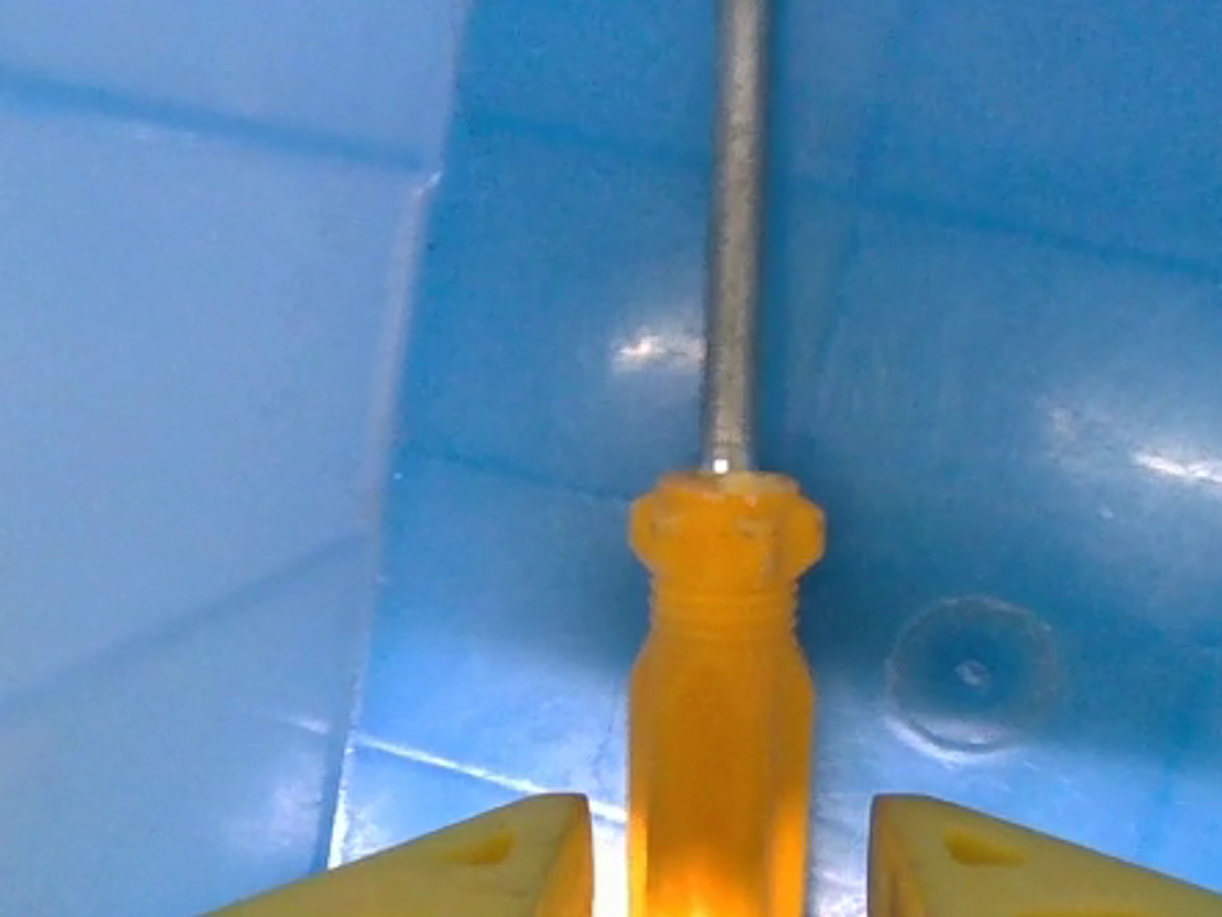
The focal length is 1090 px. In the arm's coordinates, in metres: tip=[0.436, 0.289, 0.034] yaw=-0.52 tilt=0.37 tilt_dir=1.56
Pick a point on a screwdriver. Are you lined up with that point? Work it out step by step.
Screwdriver: at (719, 731)
Going straight down, the gripper lands at: (732, 846)
Gap right in the picture: about -0.001 m
Gap up in the picture: about 0.011 m
Picture right, in the arm's axes = (cos(yaw), sin(yaw)) = (cos(-0.52), sin(-0.52)) = (0.868, -0.497)
Picture up, in the arm's axes = (-sin(yaw), cos(yaw)) = (0.497, 0.868)
Move = gap right * picture right + gap up * picture up = -0.001 * (0.868, -0.497) + 0.011 * (0.497, 0.868) = (0.005, 0.010) m
Target = tip + move = (0.436, 0.289) + (0.005, 0.010) = (0.441, 0.299) m
Length of the move = sqrt(0.005^2 + 0.010^2) = 0.011 m
Lined up (within 0.02 m)? 0.011 < 0.02, so yes
